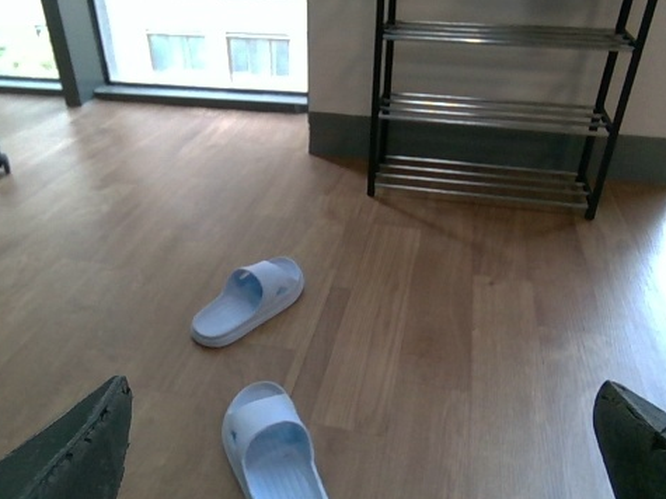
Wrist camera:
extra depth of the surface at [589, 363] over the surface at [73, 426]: 75.7 cm
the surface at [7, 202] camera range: 127.0 cm
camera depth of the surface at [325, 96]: 147.2 cm
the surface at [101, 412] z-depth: 8.5 cm
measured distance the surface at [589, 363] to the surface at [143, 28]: 192.7 cm
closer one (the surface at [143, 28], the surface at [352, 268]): The surface at [352, 268]
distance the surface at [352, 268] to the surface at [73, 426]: 98.2 cm
